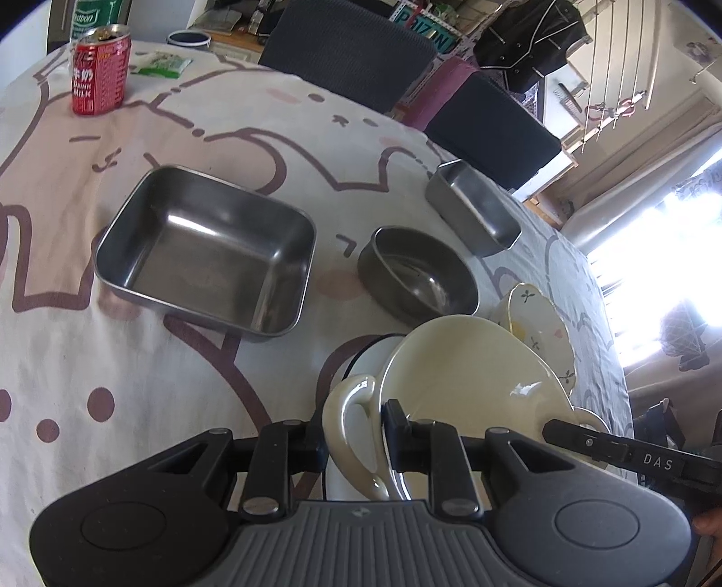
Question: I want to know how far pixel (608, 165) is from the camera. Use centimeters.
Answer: Approx. 217.6 centimeters

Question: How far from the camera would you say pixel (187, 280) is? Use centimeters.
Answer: Approx. 22.3 centimeters

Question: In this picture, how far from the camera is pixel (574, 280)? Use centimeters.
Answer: Approx. 60.1 centimeters

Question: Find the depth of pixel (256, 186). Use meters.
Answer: Approx. 0.288 meters

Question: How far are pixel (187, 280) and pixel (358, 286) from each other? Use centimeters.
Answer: Approx. 14.6 centimeters

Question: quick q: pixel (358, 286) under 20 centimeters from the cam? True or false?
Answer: False

